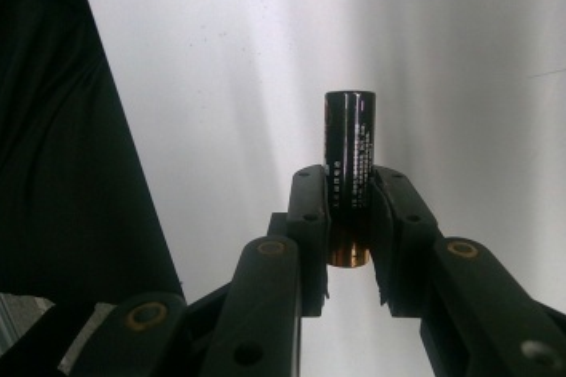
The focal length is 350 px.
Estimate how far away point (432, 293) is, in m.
0.07
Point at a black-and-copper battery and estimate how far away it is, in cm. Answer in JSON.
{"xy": [349, 104], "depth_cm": 9.8}
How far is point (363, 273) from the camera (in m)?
0.20
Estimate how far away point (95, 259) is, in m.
0.30
